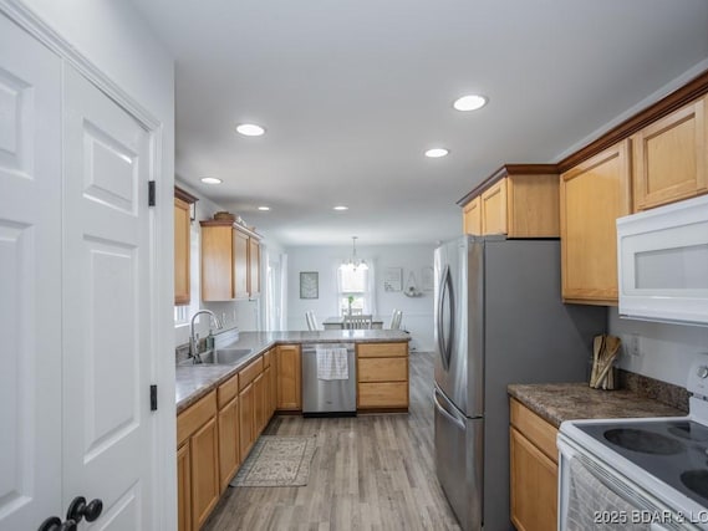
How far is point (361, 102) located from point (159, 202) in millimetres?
1091

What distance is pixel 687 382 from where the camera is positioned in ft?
5.43

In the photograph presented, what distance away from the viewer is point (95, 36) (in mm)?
1152

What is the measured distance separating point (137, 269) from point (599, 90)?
216 cm

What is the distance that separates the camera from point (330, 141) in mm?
2556

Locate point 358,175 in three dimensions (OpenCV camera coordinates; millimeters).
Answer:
(46, -763, 3387)

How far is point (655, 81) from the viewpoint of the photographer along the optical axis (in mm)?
1803

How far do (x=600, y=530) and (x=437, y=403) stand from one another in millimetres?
1534

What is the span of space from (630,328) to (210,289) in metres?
3.37

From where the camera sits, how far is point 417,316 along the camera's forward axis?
9.07 meters

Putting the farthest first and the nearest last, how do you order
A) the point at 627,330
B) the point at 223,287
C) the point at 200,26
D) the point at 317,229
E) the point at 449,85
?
the point at 317,229
the point at 223,287
the point at 627,330
the point at 449,85
the point at 200,26

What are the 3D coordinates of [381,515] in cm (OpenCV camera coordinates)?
(18, 159, 252)

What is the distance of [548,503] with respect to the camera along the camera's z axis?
1.83 meters

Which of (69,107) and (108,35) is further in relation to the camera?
(108,35)

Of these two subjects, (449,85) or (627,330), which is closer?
(449,85)

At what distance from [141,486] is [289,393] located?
316cm

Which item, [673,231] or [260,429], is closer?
[673,231]

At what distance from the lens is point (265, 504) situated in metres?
2.69

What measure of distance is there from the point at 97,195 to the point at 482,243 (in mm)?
1860

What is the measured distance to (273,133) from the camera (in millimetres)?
2438

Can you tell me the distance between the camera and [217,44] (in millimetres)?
1542

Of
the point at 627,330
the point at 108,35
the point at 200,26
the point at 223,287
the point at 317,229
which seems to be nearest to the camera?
the point at 108,35

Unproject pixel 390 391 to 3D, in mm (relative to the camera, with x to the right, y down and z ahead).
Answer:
(411, 1416, 4468)
